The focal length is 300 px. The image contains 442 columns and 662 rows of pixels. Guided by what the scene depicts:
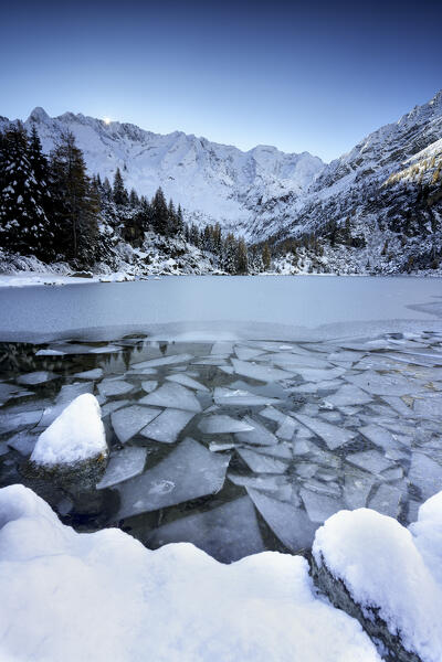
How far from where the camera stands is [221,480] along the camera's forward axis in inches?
83.7

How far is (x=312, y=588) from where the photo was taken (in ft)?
3.90

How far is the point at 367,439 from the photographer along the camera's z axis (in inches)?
103

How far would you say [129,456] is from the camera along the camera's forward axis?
2387mm

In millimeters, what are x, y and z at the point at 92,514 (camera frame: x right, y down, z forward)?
(-791, 1130, 1813)

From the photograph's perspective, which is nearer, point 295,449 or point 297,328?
point 295,449

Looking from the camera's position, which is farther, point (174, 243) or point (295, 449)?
point (174, 243)

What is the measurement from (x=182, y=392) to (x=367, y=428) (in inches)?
80.0

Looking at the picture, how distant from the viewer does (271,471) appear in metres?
2.22

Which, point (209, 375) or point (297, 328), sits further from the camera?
point (297, 328)

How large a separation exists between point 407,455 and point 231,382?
6.84 feet

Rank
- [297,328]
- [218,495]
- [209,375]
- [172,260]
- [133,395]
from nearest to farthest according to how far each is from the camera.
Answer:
[218,495] < [133,395] < [209,375] < [297,328] < [172,260]

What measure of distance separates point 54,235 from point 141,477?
2906 centimetres

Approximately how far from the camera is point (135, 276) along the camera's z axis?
37.5 metres

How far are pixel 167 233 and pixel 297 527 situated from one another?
70382mm

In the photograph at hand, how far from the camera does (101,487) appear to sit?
2043 mm

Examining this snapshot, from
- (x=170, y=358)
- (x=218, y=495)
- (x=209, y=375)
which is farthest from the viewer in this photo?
(x=170, y=358)

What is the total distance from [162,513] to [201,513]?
239mm

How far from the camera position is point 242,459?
7.72 ft

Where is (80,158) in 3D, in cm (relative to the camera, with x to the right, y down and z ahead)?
(-1346, -1653, 2820)

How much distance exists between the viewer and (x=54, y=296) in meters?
13.8

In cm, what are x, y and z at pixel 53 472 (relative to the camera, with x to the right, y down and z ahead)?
(-121, 103, 214)

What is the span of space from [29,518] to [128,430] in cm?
135
